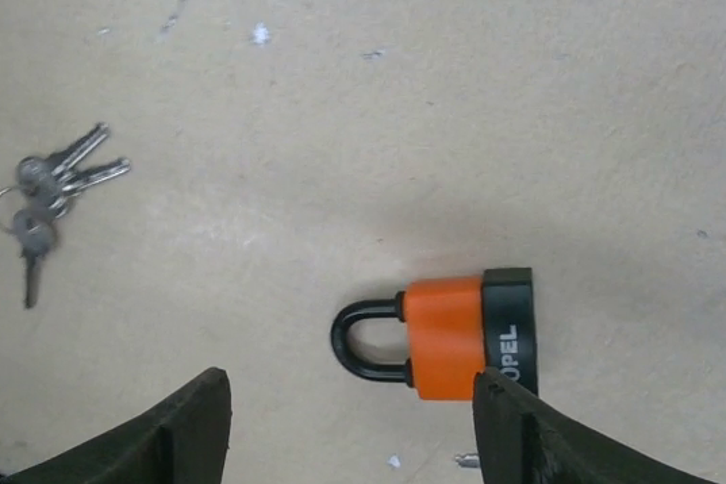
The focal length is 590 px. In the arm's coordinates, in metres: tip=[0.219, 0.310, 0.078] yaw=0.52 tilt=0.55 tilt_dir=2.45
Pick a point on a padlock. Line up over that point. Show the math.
Padlock: pixel (468, 314)
Spot straight below the gripper: (388, 303)
Offset right in the image ≈ 0.027 m
Offset up in the image ≈ 0.002 m
Image right, in the arm's axes = (cos(yaw), sin(yaw)) = (cos(0.52), sin(0.52)) = (0.868, 0.497)
Image up, in the arm's axes = (-sin(yaw), cos(yaw)) = (-0.497, 0.868)
Move = offset right · image right + offset up · image up = 0.027 · (0.868, 0.497) + 0.002 · (-0.497, 0.868) = (0.022, 0.015) m
Target = tip + move = (0.219, 0.310) + (0.022, 0.015) = (0.241, 0.325) m
Distance to move = √(0.022² + 0.015²) = 0.027 m
Lined up already (within 0.02 m)? 0.027 ≥ 0.02, so no
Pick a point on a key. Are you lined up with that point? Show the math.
Key: pixel (34, 233)
Spot straight below the gripper: (388, 303)
Offset right in the image ≈ -0.138 m
Offset up in the image ≈ 0.017 m
Image right, in the arm's axes = (cos(yaw), sin(yaw)) = (cos(0.52), sin(0.52)) = (0.868, 0.497)
Image up, in the arm's axes = (-sin(yaw), cos(yaw)) = (-0.497, 0.868)
Move = offset right · image right + offset up · image up = -0.138 · (0.868, 0.497) + 0.017 · (-0.497, 0.868) = (-0.128, -0.054) m
Target = tip + move = (0.219, 0.310) + (-0.128, -0.054) = (0.091, 0.256) m
Distance to move = √((-0.128)² + (-0.054)²) = 0.139 m
Lined up (within 0.02 m)? 0.139 ≥ 0.02, so no
